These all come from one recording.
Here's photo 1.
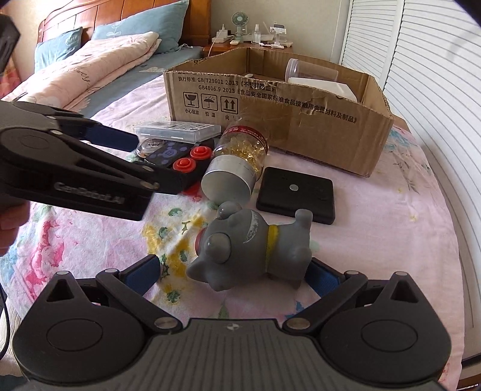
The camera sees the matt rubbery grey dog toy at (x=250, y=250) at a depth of 12 cm.
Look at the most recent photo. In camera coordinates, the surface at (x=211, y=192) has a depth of 17 cm.
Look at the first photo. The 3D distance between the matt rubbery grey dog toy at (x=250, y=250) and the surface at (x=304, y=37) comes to 154 cm.
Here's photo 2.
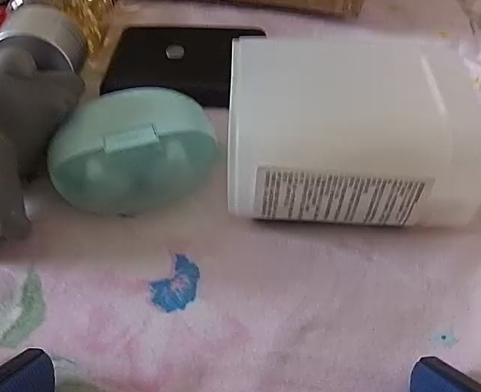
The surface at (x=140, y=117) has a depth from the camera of 19 cm.
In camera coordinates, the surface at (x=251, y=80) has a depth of 18 cm.
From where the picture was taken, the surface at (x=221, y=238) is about 18 cm away.
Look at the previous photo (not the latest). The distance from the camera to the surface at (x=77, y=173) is 7 cm.
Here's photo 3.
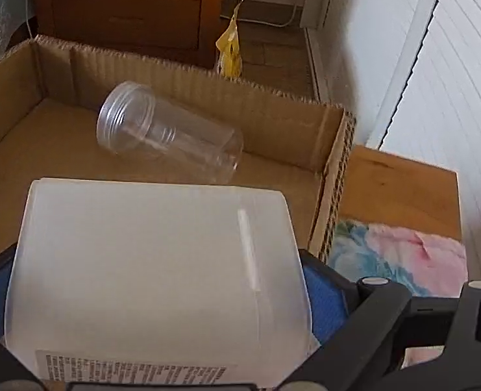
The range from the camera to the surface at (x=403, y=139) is 73 cm.
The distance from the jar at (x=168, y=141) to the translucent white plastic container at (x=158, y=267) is 21 cm.
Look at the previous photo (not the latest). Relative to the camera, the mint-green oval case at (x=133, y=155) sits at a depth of 18 cm.
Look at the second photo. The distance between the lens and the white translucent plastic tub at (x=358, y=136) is 16 cm.
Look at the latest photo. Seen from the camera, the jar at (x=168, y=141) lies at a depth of 32 cm.
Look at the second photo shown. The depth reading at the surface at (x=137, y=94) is 20 cm.
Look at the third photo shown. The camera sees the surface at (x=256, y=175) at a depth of 35 cm.
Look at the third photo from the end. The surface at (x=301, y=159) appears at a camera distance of 23 cm.
